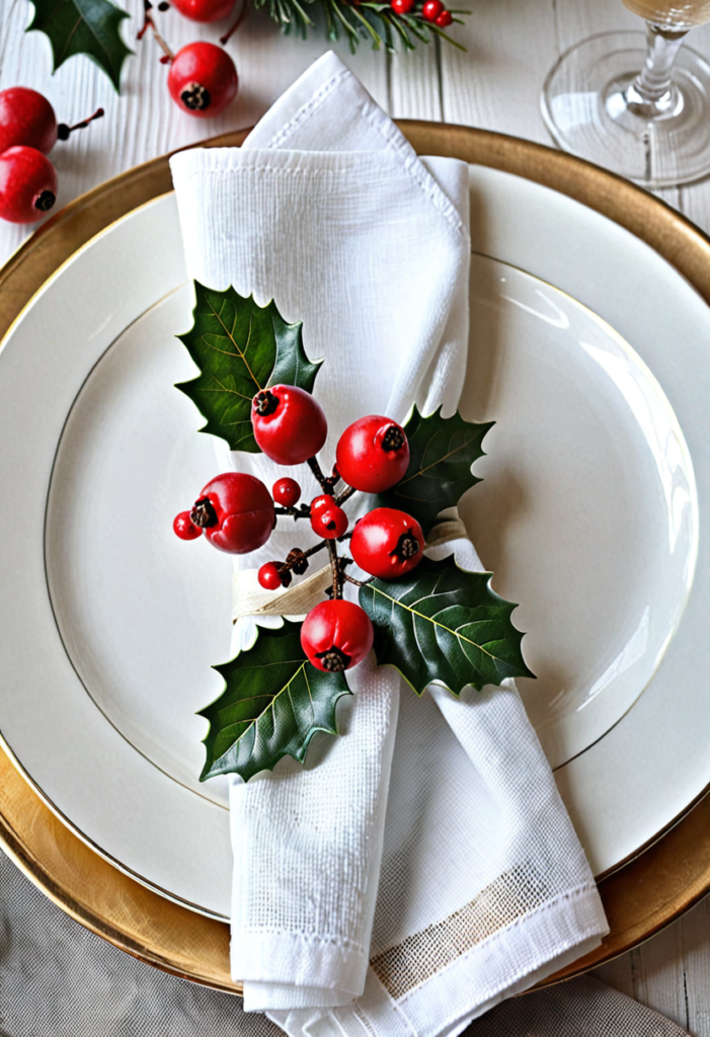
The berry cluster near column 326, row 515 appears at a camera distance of 0.48 meters.
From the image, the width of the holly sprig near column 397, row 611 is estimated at 0.11 meters.
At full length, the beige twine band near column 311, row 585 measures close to 0.09 meters.
